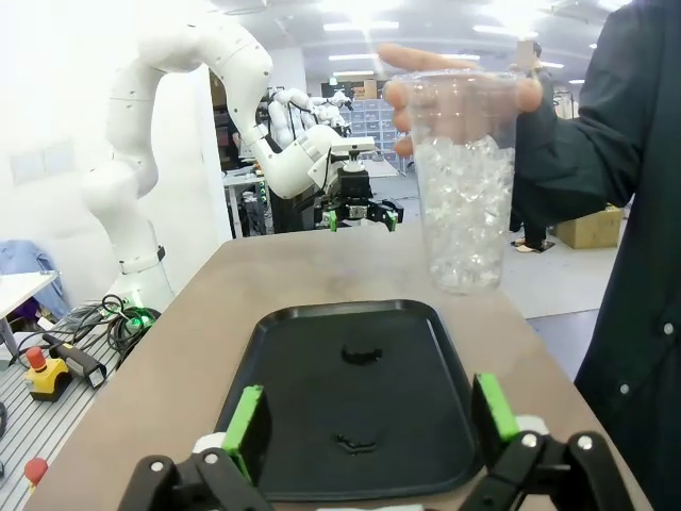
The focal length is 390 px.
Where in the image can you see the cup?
[463, 181]

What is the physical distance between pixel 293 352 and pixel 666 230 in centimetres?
47.3

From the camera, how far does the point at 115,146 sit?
0.69 meters

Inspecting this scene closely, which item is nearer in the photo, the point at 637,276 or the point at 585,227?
the point at 637,276

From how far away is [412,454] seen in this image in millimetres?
319

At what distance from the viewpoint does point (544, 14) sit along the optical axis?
3.36 metres

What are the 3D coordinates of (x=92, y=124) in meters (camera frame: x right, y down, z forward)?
(-1.338, -0.771, 1.638)

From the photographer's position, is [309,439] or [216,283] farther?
[216,283]

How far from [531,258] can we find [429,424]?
3.04 meters

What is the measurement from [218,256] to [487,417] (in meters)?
0.84

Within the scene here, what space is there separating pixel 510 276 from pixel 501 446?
2865 millimetres

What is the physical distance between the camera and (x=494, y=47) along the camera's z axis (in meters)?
5.03

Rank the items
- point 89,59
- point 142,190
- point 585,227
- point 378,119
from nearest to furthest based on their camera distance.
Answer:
point 142,190 → point 89,59 → point 585,227 → point 378,119

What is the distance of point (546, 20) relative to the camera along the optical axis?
3.54m

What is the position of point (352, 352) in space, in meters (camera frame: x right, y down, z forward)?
(0.015, 0.109, 0.478)

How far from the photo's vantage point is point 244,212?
3134 mm

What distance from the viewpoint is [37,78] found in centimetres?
150.1

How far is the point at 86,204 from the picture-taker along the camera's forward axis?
659 mm
